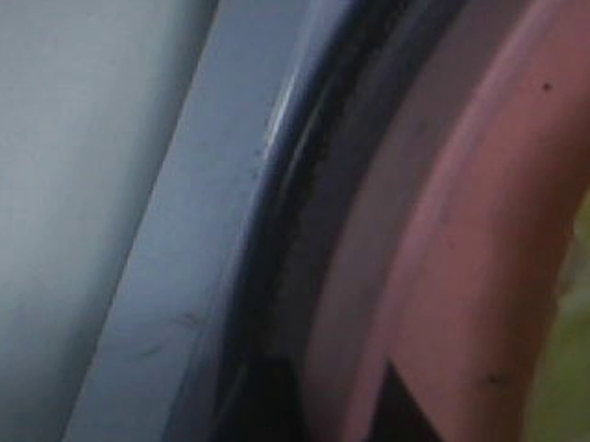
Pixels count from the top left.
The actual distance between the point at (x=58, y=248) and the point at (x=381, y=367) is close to 100 millimeters.
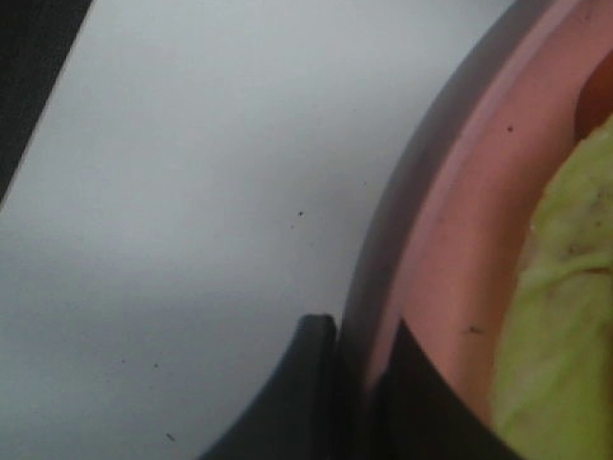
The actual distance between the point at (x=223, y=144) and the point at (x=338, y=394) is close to 158 millimeters.
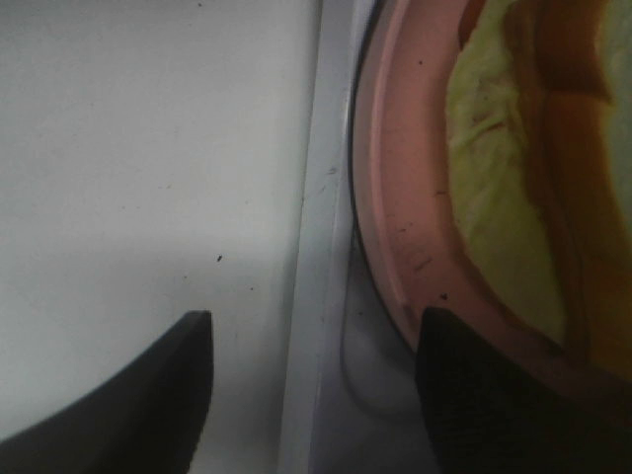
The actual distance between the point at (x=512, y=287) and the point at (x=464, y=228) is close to 30 millimeters.
